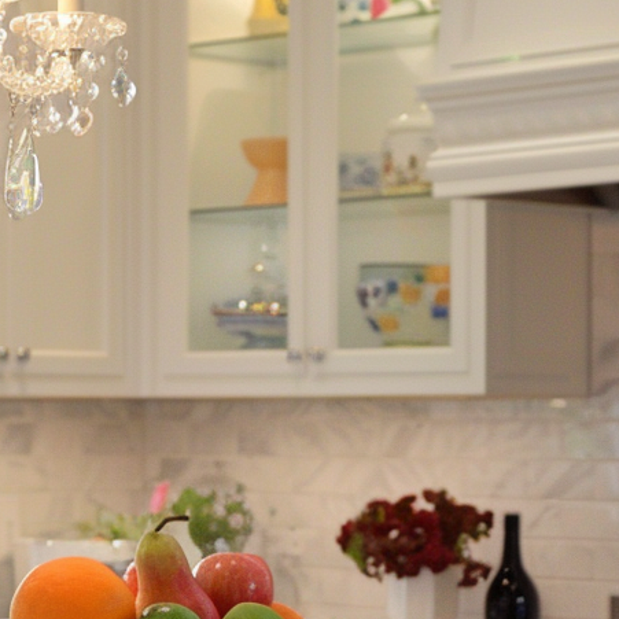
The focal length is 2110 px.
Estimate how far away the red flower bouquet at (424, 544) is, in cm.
398.6
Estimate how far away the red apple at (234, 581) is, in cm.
163.5
